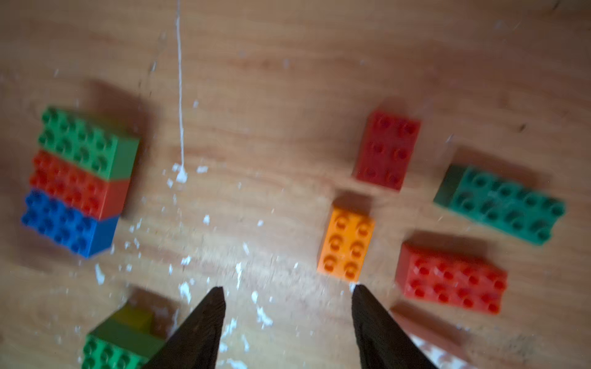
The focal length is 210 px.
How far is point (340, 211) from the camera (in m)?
0.156
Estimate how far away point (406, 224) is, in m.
0.168
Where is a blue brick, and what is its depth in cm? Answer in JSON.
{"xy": [74, 231], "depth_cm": 16.3}
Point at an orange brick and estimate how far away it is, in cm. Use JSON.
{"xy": [349, 231], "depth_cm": 15.5}
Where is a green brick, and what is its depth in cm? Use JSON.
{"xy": [485, 197], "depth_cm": 14.1}
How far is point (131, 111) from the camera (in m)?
0.189
